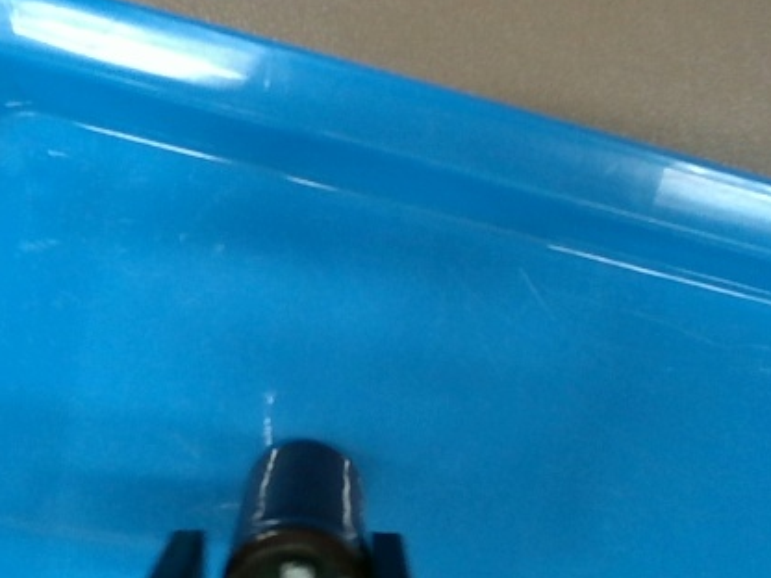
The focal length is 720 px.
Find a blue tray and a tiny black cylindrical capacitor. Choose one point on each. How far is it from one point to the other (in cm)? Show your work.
Blue tray: pixel (106, 247), depth: about 16.5 cm
Tiny black cylindrical capacitor: pixel (295, 575), depth: about 14.3 cm
Difference across the image: about 8.1 cm
Depth difference = 16.5 - 14.3 = 2.2 cm
Distance = sqrt(difference across the image^2 + depth difference^2) = sqrt(8.1^2 + 2.2^2) = 8.4 cm
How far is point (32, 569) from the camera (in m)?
0.186
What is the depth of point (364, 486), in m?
0.184
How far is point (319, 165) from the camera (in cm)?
15.5
